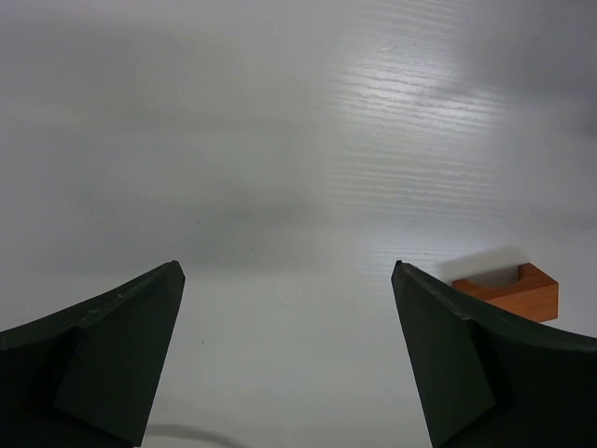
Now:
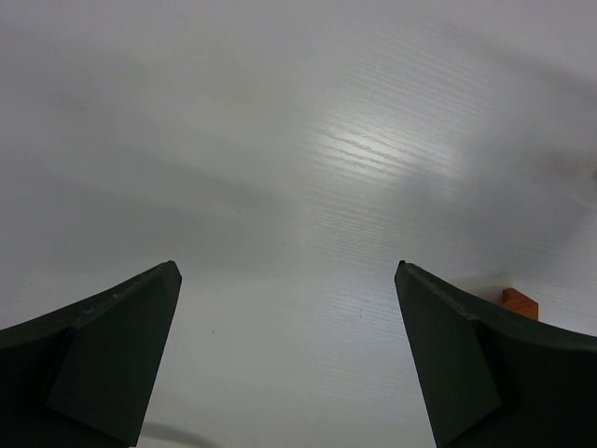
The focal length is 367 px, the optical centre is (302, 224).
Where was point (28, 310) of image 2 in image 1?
hidden
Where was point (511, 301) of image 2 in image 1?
[527, 279]
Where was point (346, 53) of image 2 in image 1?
[276, 31]
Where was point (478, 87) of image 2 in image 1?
[449, 36]
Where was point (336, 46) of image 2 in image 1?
[262, 25]
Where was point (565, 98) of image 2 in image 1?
[574, 24]
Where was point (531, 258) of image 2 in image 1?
[549, 226]
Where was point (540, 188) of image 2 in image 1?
[551, 143]
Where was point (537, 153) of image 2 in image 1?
[542, 102]
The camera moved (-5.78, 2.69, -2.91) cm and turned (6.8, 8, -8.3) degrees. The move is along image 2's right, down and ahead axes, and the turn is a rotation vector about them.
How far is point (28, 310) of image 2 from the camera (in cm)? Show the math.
In image 1: hidden, so can't triangulate
Depth by eye ≈ 25.3 cm
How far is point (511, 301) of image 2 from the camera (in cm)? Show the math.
In image 1: (527, 279)
Lens distortion: small
Without the rotation = (527, 279) rotated by (-6.8, -8, 8.3) degrees = (454, 346)
Parallax in x = 454 - 511 = -57 px
Pixels from centre = 454 - 302 = 152 px
Depth = (focal length · move right - pixels from centre · move ahead) / parallax = (367 · (-5.78) - 152 · (-2.91)) / (-57) = (-2121.26 - (-442.32)) / (-57) = -1678.94 / (-57) = 29.5 cm
